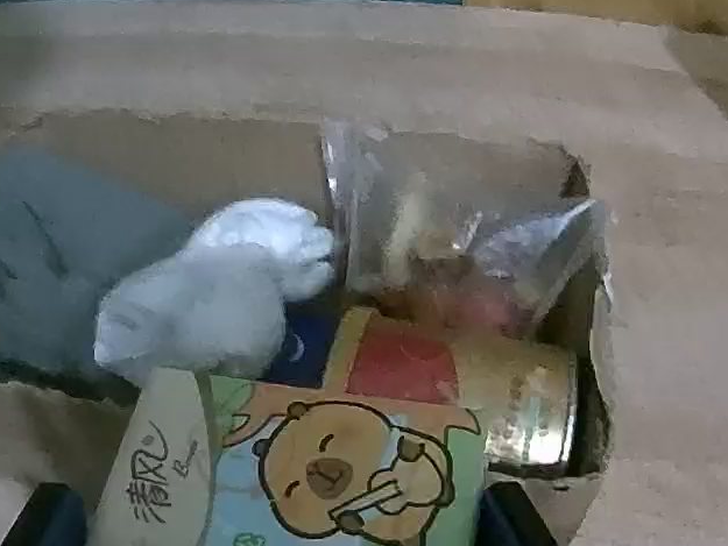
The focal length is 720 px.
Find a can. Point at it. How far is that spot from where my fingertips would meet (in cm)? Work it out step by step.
Where the fingertips would meet: pixel (283, 498), depth ~ 12.9 cm
Can: pixel (517, 388), depth ~ 16.4 cm
Ahead = object depth - fingertip depth = 16.4 - 12.9 = 3.5 cm
Right of the fingertips ~ 5.6 cm
Down from the fingertips ~ -1.6 cm
Distance = sqrt(ahead**2 + right**2 + down**2) = sqrt(3.5**2 + 5.6**2 + (-1.6)**2) = 6.8 cm
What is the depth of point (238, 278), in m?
0.204
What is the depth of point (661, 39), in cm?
40.9
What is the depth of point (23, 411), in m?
0.171
